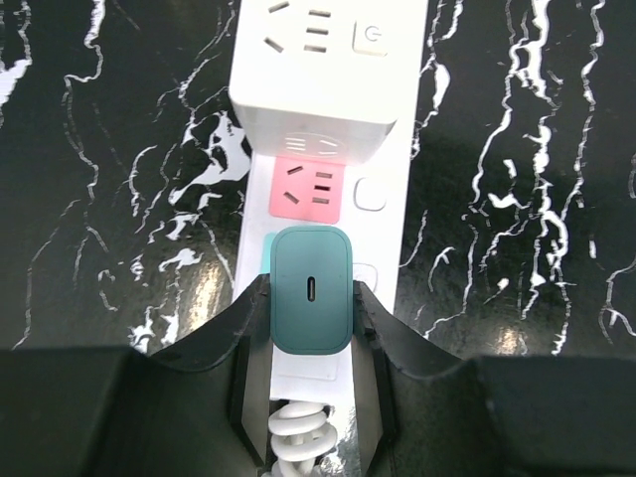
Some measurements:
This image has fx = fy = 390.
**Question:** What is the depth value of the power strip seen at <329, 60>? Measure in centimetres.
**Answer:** 13.0 centimeters

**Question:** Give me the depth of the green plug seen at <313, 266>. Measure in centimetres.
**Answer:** 12.8 centimeters

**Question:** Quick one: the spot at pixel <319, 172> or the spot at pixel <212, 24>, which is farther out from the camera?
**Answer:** the spot at pixel <212, 24>

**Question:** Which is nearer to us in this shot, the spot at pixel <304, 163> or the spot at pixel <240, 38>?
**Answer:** the spot at pixel <240, 38>

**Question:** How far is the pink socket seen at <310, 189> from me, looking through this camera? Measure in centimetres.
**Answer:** 18.6 centimeters

